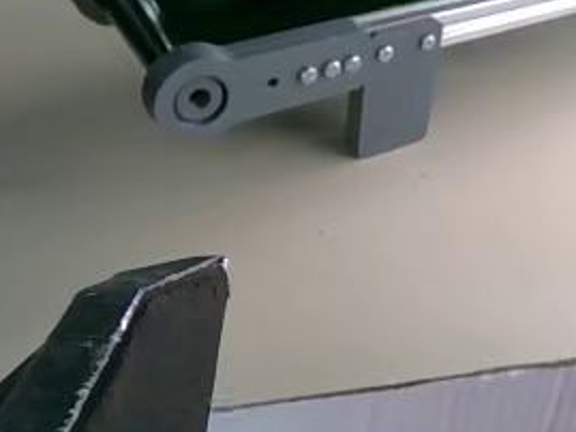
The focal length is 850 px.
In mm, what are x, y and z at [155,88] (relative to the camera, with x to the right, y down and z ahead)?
(-47, -47, 327)

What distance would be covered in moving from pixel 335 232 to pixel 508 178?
0.09 metres

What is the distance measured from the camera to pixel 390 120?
0.39 meters

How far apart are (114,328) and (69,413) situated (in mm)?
11

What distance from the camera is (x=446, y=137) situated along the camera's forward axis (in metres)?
0.40

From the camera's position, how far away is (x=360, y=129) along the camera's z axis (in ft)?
1.26

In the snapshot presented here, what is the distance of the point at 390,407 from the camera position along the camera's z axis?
0.21 metres

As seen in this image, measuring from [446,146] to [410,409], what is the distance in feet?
0.68

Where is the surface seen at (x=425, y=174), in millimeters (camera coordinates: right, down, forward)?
(63, -19, 381)

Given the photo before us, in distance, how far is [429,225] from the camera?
14.03 inches

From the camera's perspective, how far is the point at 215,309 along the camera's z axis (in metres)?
0.10

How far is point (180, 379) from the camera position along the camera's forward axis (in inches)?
3.40

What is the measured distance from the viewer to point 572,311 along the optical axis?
326 millimetres

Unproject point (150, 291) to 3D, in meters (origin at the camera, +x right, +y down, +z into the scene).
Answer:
(-0.013, 0.007, 0.083)

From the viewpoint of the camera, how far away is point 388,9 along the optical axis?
377 mm
